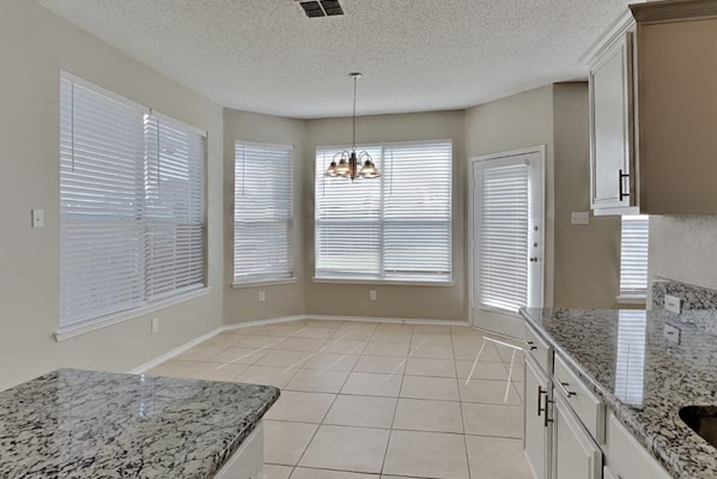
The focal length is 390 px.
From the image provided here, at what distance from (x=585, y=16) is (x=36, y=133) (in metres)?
3.84

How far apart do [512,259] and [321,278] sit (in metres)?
2.52

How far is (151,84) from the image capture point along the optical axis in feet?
12.2

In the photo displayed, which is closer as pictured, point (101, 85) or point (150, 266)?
point (101, 85)

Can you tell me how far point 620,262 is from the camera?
3969 millimetres

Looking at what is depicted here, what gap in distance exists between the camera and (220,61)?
3.53 meters

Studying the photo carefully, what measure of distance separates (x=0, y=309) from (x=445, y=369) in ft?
10.8

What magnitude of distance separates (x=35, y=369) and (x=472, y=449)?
9.44 feet

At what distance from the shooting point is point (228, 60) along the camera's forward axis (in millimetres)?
3509

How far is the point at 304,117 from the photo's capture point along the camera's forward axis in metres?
5.41

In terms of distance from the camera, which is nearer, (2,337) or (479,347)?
(2,337)

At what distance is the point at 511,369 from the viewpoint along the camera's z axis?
3607mm

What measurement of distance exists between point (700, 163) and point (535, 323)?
976mm

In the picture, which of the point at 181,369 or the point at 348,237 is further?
the point at 348,237

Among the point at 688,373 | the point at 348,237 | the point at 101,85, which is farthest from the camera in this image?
the point at 348,237

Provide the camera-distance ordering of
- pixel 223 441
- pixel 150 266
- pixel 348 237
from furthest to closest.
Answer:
pixel 348 237, pixel 150 266, pixel 223 441

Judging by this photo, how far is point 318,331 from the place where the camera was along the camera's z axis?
16.2 feet

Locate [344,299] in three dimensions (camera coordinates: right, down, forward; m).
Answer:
(-0.20, 0.84, 5.49)

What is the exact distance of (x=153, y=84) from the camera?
3749 mm

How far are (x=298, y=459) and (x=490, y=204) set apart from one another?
11.8 ft

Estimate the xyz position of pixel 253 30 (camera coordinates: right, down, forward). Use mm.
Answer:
(-790, -1570, 2964)

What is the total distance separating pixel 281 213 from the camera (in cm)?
536

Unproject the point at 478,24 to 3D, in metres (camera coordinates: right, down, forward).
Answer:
(0.87, -1.57, 2.85)
